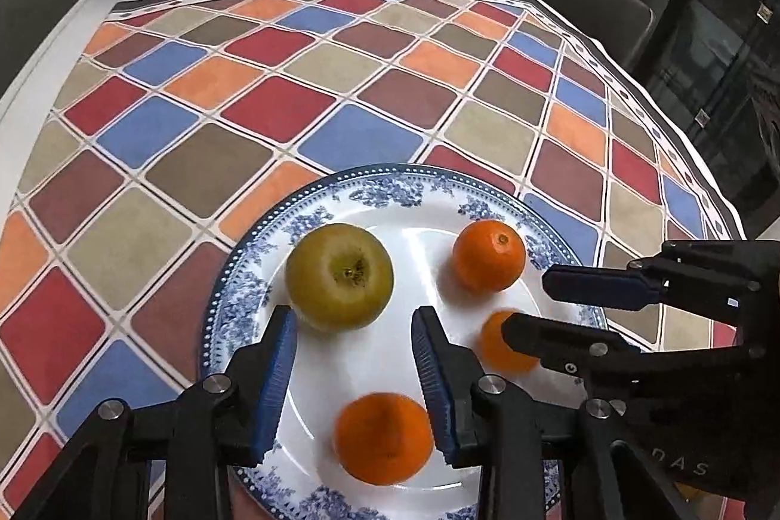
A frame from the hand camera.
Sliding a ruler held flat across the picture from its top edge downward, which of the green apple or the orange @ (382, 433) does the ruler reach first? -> The green apple.
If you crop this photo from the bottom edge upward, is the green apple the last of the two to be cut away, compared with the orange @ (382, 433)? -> Yes.
